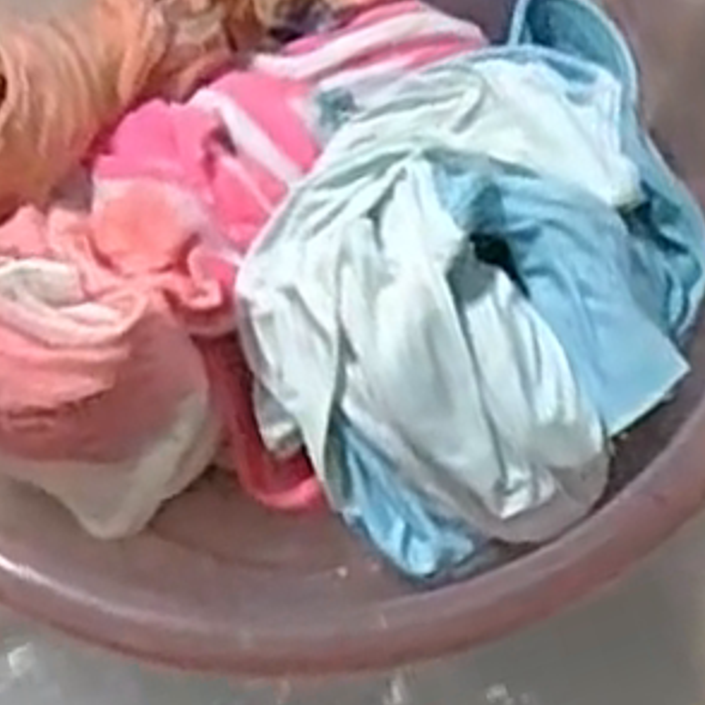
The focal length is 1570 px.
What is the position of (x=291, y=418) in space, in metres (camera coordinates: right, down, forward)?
(-0.021, 0.023, 0.538)

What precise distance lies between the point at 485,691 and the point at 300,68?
24.9cm

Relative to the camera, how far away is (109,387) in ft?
1.62

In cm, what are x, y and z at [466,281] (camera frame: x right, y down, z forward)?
(3.6, -2.2, 50.1)

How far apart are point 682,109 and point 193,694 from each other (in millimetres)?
331

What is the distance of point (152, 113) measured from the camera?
1.863 ft

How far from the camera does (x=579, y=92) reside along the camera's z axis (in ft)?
1.80

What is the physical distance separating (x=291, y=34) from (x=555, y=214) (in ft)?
0.55

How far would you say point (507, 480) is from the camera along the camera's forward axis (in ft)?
1.65

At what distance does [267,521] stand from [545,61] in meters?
0.19

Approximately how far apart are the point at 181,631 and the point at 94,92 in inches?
8.21

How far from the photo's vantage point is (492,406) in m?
0.49

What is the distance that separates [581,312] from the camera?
0.52m

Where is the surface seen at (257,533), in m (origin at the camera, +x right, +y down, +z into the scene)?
(-0.035, 0.068, 0.584)

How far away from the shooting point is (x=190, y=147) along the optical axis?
0.55 metres

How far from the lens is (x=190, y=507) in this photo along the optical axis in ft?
1.91

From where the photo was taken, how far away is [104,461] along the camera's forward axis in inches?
20.84

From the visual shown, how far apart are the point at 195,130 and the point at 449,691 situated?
23.0 cm

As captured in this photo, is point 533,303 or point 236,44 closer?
point 533,303
